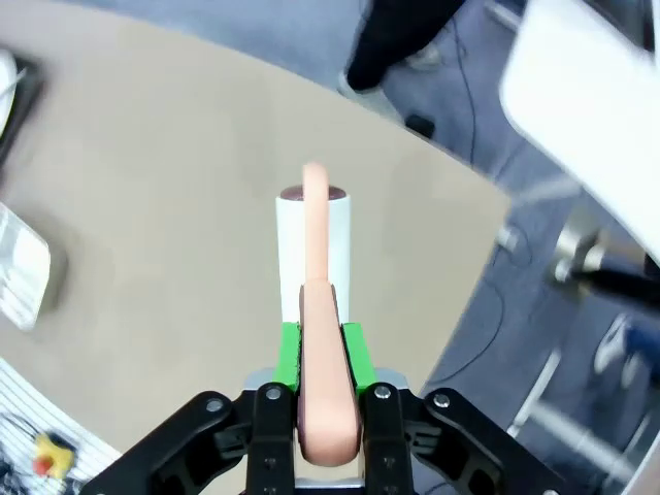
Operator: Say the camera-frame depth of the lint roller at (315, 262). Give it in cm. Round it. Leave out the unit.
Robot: 20
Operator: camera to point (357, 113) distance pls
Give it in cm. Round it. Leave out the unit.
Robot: 46
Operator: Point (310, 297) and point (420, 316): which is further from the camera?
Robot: point (420, 316)
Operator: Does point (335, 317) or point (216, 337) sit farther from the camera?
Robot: point (216, 337)
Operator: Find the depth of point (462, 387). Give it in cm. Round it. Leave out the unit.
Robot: 142
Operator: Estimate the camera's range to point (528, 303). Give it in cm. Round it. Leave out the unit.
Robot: 145
